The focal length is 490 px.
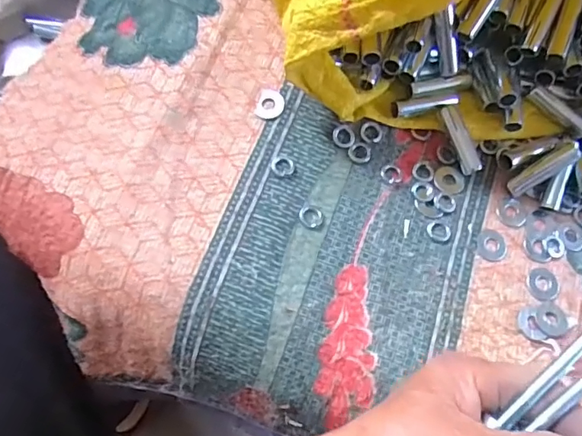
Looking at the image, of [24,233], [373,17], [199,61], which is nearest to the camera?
[373,17]

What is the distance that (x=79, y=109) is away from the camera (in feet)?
0.95

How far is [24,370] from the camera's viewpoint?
0.846 ft

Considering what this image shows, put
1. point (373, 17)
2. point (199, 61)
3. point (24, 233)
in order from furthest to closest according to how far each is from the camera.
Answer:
point (199, 61), point (24, 233), point (373, 17)

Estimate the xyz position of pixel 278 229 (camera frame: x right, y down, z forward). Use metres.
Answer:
(-0.007, 0.006, 0.271)

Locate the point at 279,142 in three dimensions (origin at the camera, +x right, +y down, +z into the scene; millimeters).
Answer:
(-7, -44, 288)

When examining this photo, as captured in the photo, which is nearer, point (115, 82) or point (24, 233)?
point (24, 233)

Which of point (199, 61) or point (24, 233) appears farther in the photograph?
point (199, 61)

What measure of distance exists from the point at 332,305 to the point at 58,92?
0.667 feet

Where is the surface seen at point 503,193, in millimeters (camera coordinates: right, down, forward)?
(129, -15, 295)

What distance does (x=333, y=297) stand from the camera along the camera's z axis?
0.26m

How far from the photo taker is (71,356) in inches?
11.01

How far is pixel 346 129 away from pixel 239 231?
89 millimetres

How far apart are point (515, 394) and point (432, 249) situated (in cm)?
9.3

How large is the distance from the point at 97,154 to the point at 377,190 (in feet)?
0.52

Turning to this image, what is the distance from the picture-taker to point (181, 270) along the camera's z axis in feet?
0.84

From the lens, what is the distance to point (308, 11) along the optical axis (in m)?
0.23

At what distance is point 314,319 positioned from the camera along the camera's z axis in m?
0.26

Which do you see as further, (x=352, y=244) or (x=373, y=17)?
(x=352, y=244)

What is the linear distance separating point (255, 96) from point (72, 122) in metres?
0.10

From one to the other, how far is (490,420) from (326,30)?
0.613ft

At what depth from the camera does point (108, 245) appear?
0.26 m

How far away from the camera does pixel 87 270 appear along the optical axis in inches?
10.19
